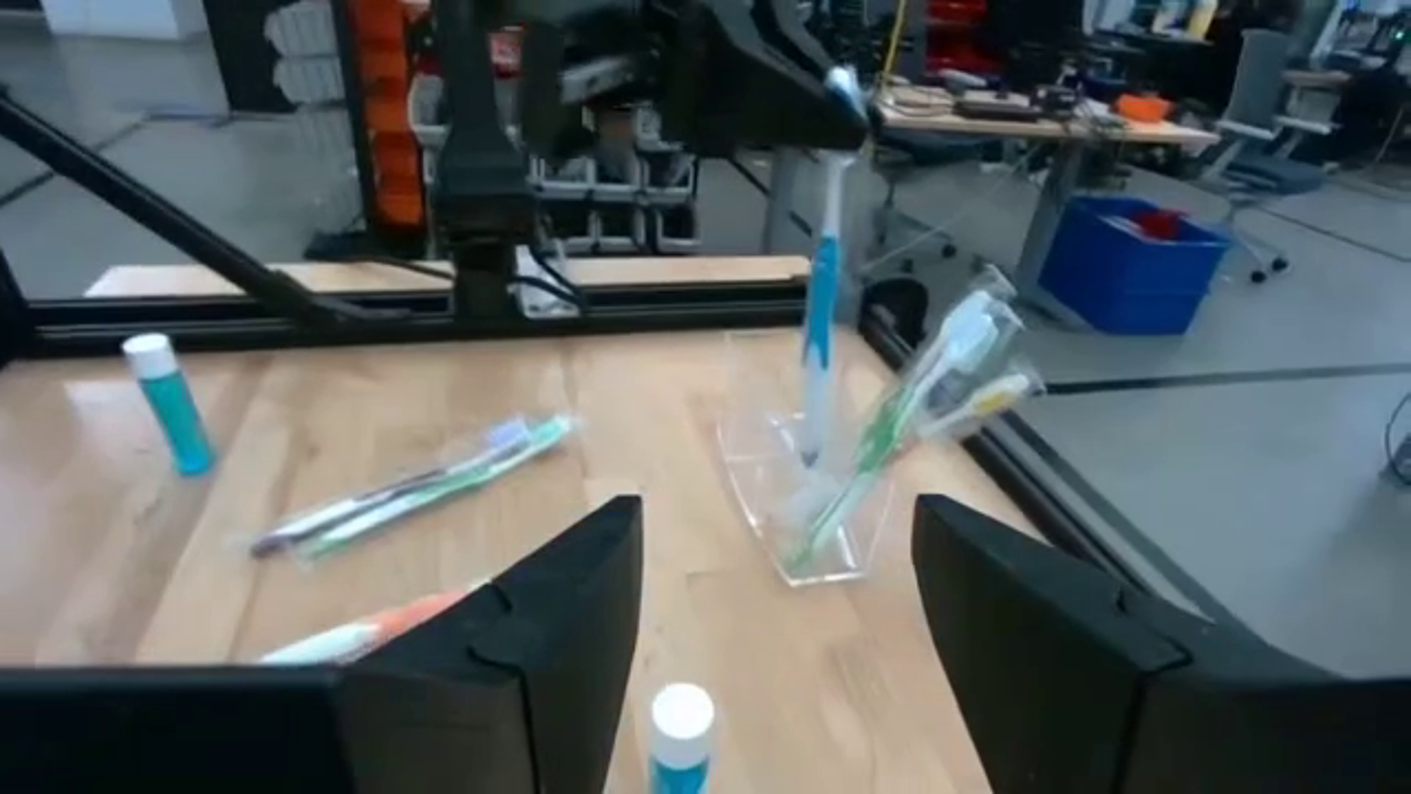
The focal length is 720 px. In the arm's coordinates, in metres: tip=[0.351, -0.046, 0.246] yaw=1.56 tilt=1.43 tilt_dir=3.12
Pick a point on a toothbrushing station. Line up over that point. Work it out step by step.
Toothbrushing station: at (823, 490)
Where the gripper would land: below the picture
Offset right in the picture ~ 0.067 m
Offset up in the picture ~ 0.250 m
Picture right, in the arm's axes = (cos(yaw), sin(yaw)) = (cos(1.56), sin(1.56)) = (0.011, 1.000)
Picture up, in the arm's axes = (-sin(yaw), cos(yaw)) = (-1.000, 0.011)
Move = offset right * picture right + offset up * picture up = 0.067 * (0.011, 1.000) + 0.250 * (-1.000, 0.011) = (-0.249, 0.070) m
New position = tip + move = (0.351, -0.046) + (-0.249, 0.070) = (0.102, 0.024) m
Length of the move = sqrt((-0.249)**2 + 0.070**2) = 0.259 m
Lined up already (within 0.02 m)? 0.259 >= 0.02, so no
